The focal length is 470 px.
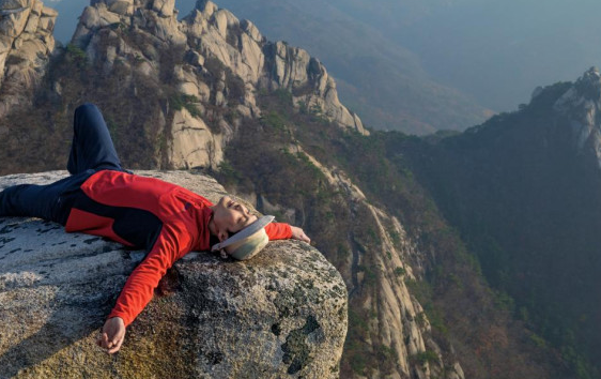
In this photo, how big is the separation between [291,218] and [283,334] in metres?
28.4

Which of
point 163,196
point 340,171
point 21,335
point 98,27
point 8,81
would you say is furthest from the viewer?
point 340,171

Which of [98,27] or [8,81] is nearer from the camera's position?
[8,81]

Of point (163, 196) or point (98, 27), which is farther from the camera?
point (98, 27)

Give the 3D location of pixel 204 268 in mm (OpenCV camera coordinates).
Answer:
(-933, 758, 4586)

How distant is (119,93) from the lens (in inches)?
1199

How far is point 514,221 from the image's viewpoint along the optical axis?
186 ft

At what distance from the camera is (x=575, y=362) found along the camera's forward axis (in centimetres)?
4127

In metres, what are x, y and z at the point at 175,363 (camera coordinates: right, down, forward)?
(-1.13, 1.57, 4.32)

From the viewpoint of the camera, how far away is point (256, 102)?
44.9 meters

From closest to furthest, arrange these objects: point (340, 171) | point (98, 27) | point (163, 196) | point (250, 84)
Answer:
point (163, 196)
point (98, 27)
point (340, 171)
point (250, 84)

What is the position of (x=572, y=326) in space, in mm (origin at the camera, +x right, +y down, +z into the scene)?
(24681, 12305, 45451)

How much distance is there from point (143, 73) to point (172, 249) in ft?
101

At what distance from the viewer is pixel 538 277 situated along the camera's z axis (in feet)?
165

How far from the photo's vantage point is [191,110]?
32.9m

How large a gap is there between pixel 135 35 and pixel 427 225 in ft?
108

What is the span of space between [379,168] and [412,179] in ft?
21.6

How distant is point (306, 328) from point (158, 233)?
5.70 feet

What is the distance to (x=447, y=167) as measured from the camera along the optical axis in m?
61.3

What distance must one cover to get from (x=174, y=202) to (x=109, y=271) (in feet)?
2.91

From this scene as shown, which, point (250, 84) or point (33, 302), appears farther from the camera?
point (250, 84)

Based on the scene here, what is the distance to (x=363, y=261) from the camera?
109ft

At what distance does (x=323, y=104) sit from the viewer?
60.2m
